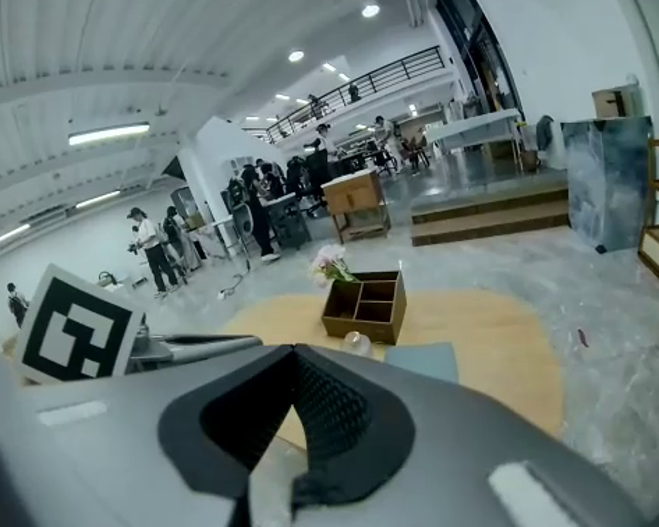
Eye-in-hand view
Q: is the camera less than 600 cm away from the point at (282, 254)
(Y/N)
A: Y
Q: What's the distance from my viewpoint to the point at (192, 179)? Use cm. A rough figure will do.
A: 342 cm
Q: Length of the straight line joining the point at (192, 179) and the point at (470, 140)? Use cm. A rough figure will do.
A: 461 cm
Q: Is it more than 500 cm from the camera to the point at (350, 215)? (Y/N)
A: N
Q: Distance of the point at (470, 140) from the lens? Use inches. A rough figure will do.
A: 83 in
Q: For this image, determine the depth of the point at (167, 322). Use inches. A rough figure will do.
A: 77 in
